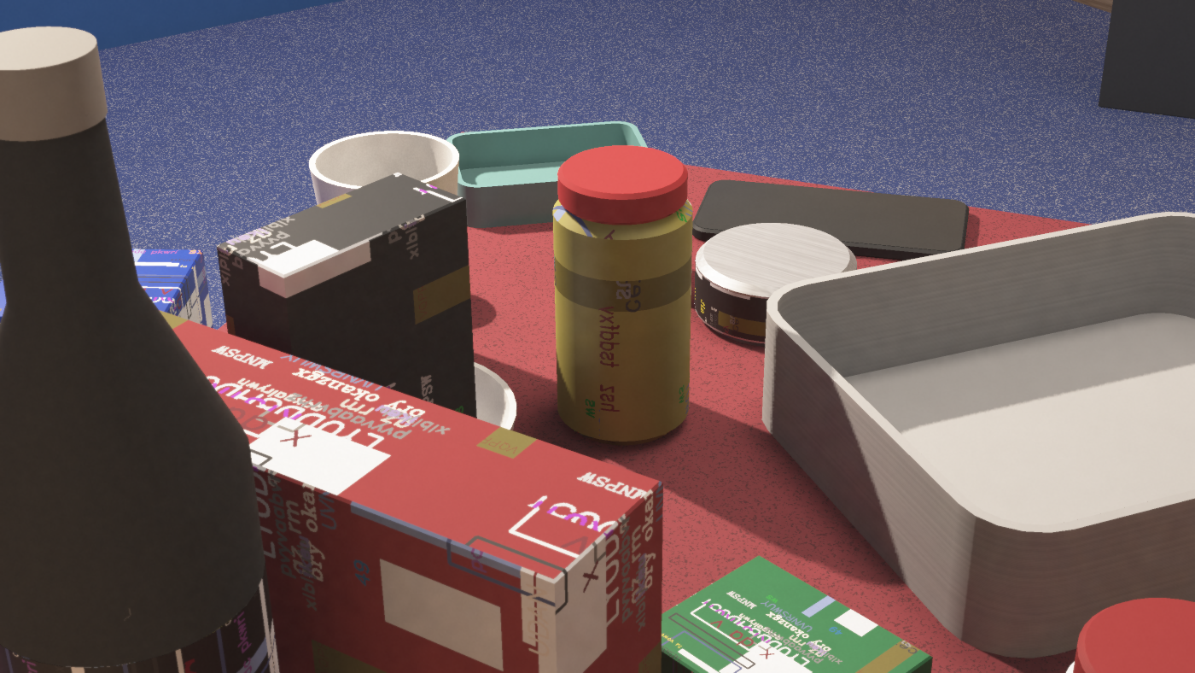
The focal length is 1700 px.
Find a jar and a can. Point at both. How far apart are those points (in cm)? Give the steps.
Jar: pixel (622, 293), depth: about 75.4 cm
Can: pixel (758, 272), depth: about 87.9 cm
Offset across the image: about 7.3 cm
Depth offset = 87.9 - 75.4 = 12.5 cm
Straight-line distance = sqrt(offset across the image^2 + depth offset^2) = sqrt(7.3^2 + 12.5^2) = 14.5 cm
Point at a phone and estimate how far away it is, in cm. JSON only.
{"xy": [839, 217], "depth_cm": 100.0}
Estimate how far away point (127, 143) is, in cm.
334.3
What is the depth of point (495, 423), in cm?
78.4
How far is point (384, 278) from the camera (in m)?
0.60
